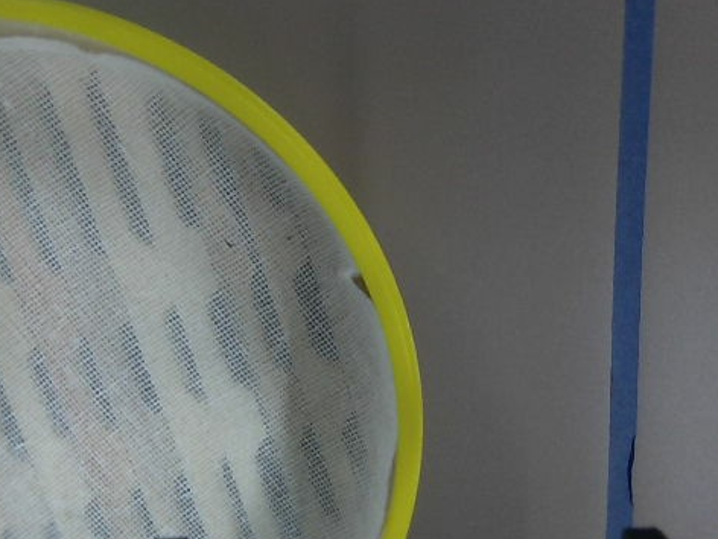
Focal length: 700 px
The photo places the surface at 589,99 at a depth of 232 millimetres.
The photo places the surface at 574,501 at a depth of 250 millimetres.
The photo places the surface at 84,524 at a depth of 215 millimetres.
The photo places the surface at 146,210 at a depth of 206 millimetres.
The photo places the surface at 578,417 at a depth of 246 millimetres.
